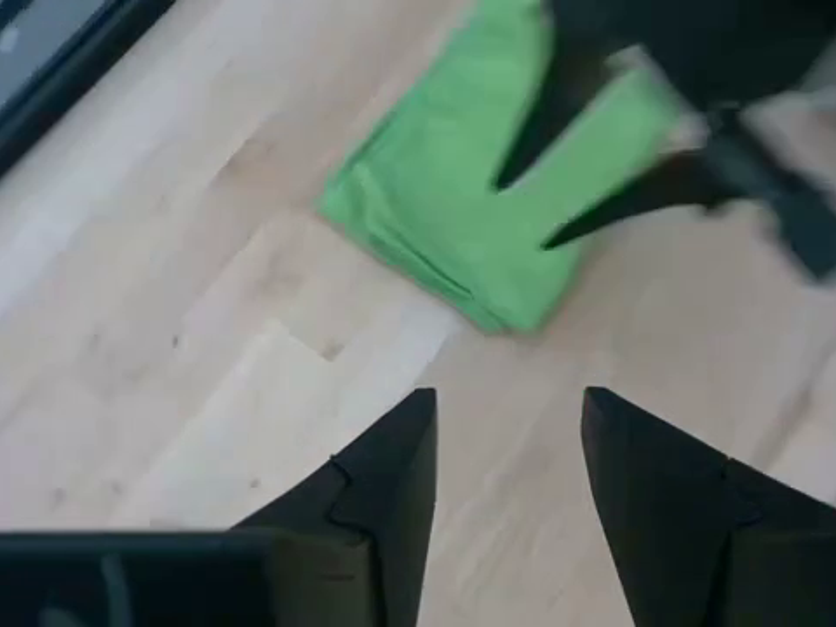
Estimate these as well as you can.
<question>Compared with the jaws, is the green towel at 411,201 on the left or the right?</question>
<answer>Left</answer>
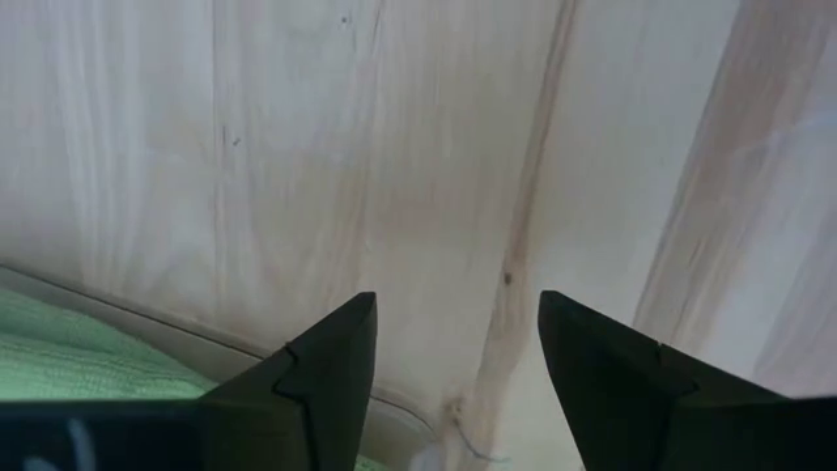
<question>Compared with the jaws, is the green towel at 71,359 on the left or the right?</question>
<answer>Left</answer>
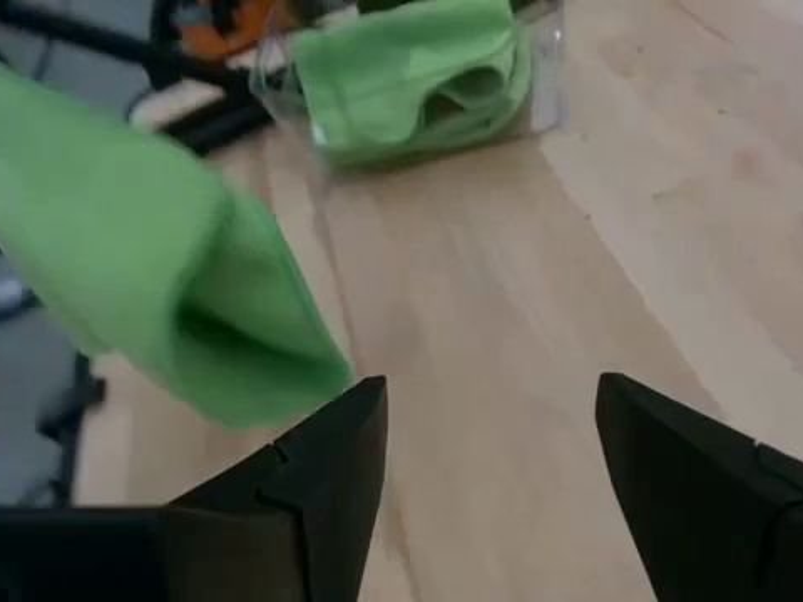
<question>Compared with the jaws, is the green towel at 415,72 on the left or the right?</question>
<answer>Left</answer>
